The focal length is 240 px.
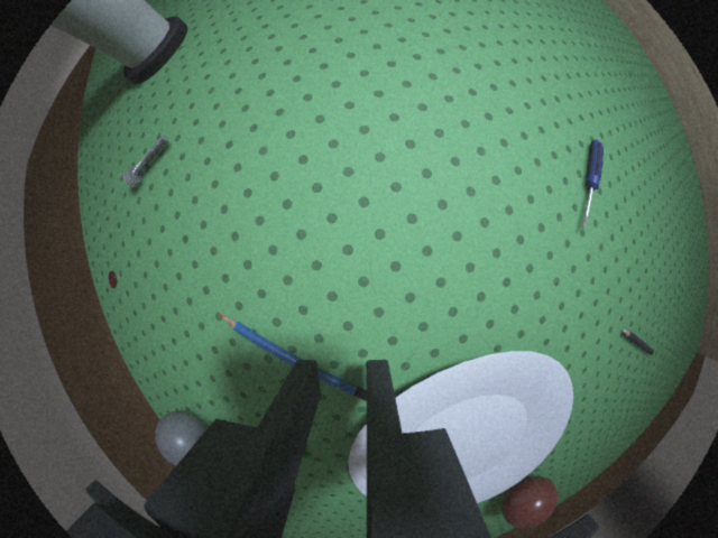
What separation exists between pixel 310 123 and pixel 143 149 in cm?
16.8

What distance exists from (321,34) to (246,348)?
24.4cm

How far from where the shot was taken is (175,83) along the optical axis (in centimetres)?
13.4

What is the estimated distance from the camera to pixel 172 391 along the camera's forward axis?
0.17 metres

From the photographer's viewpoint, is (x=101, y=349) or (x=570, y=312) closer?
(x=570, y=312)

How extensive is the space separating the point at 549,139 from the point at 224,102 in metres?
0.24

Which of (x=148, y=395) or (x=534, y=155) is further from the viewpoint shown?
(x=148, y=395)

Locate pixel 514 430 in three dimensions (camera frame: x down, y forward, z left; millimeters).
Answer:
(141, 149, -135)

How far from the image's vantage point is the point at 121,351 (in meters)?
0.17

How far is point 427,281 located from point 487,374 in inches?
2.96

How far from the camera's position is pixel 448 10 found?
0.11 metres

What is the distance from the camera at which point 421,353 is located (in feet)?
0.49

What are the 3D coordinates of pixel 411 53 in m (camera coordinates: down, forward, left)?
(-0.154, 0.124, -0.037)

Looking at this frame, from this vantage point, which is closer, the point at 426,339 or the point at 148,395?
the point at 426,339

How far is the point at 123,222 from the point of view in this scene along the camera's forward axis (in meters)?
0.15

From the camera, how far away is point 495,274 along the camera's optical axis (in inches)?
5.50

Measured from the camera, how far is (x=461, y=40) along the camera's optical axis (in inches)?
4.68

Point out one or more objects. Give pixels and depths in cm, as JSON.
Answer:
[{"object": "pen", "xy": [293, 358], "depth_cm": 14.8}, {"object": "plate", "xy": [487, 417], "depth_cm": 14.8}, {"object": "bolt", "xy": [135, 173], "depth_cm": 13.3}, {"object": "screwdriver", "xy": [594, 172], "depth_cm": 11.4}, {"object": "coin", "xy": [112, 279], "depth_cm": 15.8}, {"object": "ball", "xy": [177, 434], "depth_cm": 12.7}]
